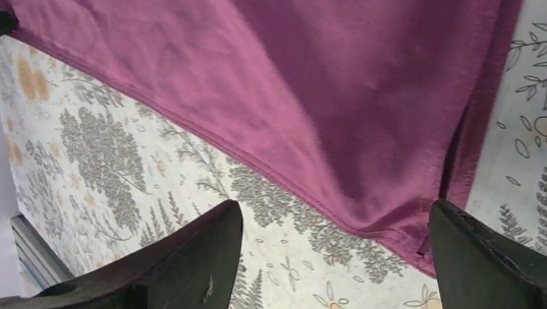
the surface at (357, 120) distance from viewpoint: 18.1 centimeters.
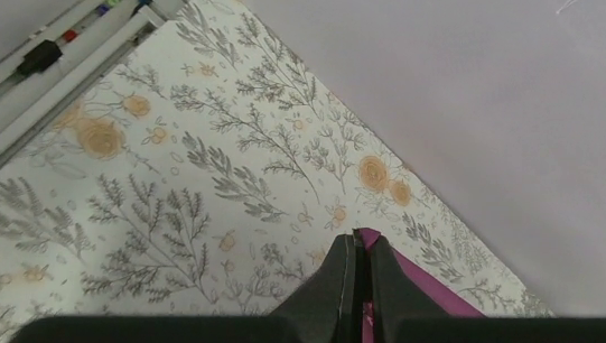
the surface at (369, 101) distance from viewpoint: 48.2 centimeters.
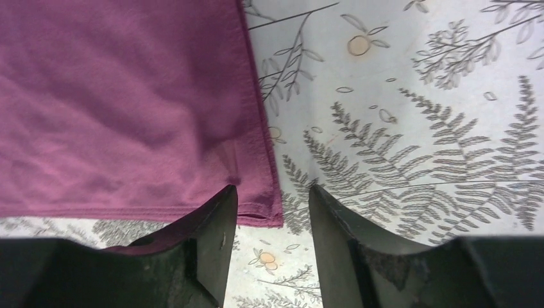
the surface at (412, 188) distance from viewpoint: 13.8 centimeters.
